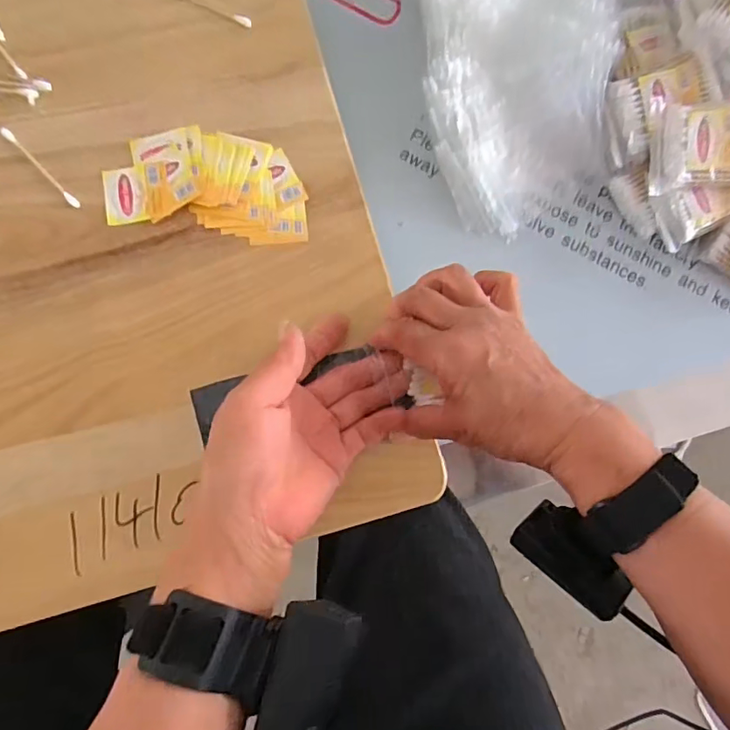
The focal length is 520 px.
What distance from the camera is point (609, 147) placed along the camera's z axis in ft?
1.367

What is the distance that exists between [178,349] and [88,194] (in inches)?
4.78

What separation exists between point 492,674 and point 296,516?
0.173 m

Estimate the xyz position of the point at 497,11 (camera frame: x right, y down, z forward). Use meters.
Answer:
(0.098, -0.252, 0.403)

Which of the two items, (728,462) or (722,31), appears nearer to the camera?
(722,31)

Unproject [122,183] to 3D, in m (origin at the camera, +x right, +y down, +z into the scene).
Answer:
(-0.159, -0.118, 0.378)

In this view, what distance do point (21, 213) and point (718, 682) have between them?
477 millimetres

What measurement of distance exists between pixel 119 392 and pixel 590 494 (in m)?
0.289

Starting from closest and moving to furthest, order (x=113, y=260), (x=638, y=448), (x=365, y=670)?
(x=638, y=448) < (x=365, y=670) < (x=113, y=260)

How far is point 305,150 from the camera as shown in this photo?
0.390 metres

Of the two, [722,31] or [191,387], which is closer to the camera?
[191,387]

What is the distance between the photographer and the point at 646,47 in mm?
424

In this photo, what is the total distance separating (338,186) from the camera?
38.1cm

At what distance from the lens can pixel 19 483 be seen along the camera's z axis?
32.8cm

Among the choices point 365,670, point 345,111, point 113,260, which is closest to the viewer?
point 365,670

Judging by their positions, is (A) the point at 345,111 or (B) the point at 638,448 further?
(A) the point at 345,111

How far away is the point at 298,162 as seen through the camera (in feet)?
1.267

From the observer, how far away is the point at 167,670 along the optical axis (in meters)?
0.214

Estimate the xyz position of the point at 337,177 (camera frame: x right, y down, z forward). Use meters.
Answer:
(-0.017, -0.127, 0.383)

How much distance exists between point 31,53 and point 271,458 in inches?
13.20

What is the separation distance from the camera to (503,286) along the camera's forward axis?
0.324 meters

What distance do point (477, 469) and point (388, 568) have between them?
232 millimetres

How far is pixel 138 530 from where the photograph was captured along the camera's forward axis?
32.5cm
